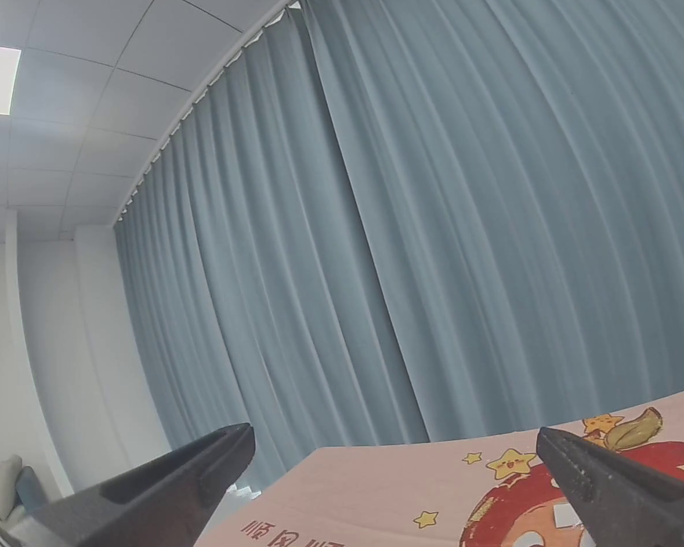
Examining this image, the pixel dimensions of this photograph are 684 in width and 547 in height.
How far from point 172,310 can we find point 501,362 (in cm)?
235.7

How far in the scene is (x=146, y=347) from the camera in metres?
2.782

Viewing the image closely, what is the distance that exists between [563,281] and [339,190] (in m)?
0.920

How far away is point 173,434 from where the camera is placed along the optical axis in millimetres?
2693

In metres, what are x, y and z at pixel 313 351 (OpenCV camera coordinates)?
(-0.139, 0.369, 1.412)

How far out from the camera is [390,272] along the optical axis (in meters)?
1.126

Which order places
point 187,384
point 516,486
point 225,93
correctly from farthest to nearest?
point 187,384
point 225,93
point 516,486

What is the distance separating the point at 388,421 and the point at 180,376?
6.447 ft

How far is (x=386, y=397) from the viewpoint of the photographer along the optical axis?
1182 mm

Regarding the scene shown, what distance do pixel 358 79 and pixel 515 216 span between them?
2.935 feet

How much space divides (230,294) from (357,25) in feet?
5.183

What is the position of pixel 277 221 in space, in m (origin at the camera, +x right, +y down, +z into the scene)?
(-0.317, -0.253, 1.476)

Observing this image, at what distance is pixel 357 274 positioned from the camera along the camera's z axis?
1.206 meters

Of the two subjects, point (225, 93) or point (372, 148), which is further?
point (225, 93)

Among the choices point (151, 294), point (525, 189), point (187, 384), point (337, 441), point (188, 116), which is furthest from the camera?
point (151, 294)

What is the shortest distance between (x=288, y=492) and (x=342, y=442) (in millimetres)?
895

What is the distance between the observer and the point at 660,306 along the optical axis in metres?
0.608

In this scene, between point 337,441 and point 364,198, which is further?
point 337,441

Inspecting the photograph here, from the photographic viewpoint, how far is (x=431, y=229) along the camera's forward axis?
1052mm

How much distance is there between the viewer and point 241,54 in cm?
169.0

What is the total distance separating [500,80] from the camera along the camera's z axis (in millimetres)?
860

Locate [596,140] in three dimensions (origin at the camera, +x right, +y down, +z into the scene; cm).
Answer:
(78.8, -44.3, 69.8)

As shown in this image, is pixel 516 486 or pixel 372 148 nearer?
pixel 516 486
